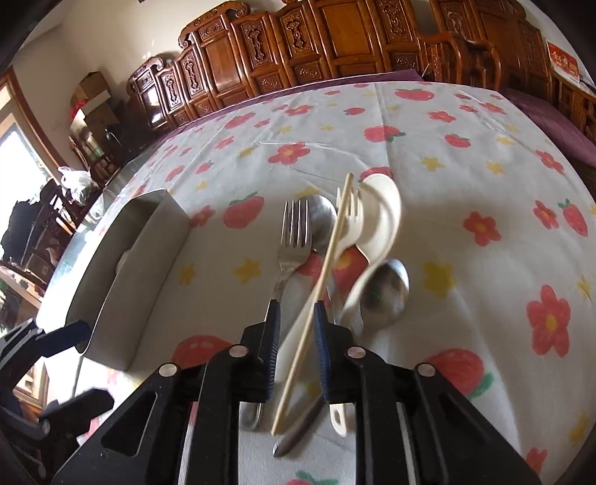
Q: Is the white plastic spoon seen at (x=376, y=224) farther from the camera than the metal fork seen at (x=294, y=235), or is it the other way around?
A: metal fork
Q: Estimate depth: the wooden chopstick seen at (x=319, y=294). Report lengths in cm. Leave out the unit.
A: 14.7
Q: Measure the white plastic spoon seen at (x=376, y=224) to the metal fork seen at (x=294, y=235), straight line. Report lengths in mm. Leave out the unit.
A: 65
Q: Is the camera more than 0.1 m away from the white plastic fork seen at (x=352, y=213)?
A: yep
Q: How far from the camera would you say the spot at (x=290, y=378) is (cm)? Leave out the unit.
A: 11.8
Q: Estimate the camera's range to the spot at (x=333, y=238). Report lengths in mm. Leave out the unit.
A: 161
